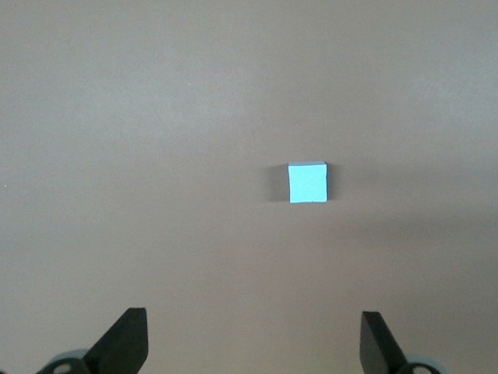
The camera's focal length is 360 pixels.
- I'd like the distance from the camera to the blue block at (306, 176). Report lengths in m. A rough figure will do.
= 0.59
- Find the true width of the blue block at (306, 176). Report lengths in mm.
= 59
